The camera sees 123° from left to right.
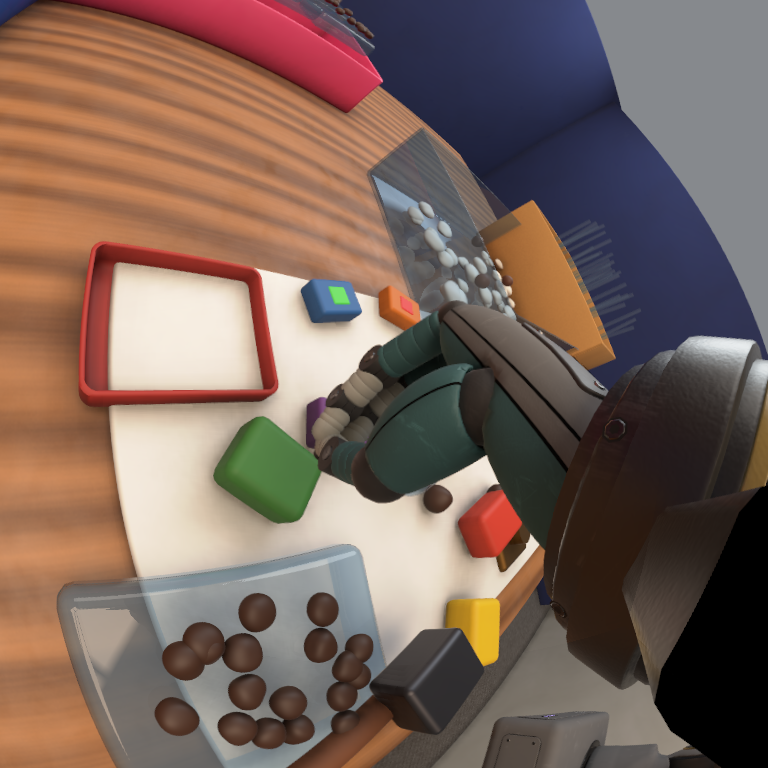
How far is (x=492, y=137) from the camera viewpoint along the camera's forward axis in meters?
1.88

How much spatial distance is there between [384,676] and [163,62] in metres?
0.70

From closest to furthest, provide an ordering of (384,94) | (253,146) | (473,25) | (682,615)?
(682,615)
(253,146)
(384,94)
(473,25)

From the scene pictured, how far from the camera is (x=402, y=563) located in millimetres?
296

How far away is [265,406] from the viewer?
0.26m

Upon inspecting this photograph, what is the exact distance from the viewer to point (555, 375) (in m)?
0.07

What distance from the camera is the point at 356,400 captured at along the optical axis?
0.466ft

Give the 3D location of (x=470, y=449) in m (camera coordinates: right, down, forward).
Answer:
(0.020, 0.015, 0.080)

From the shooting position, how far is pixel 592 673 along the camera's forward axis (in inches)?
45.63

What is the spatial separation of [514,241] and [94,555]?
975 mm

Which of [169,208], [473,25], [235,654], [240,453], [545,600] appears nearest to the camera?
[235,654]

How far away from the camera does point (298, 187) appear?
0.39 m

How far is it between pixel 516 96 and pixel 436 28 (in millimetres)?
716

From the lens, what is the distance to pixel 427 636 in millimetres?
208

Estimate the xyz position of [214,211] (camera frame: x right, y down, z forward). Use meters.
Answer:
(-0.160, -0.163, 0.285)

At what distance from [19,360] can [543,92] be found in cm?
252.7

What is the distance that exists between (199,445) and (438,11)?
1.94 m

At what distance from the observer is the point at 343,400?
0.466ft

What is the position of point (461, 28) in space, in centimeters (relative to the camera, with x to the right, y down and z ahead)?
(37.3, -170.9, 108.2)

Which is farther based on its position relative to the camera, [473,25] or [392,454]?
[473,25]

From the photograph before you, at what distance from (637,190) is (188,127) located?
234.4 cm

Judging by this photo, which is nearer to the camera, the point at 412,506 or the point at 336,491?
the point at 336,491
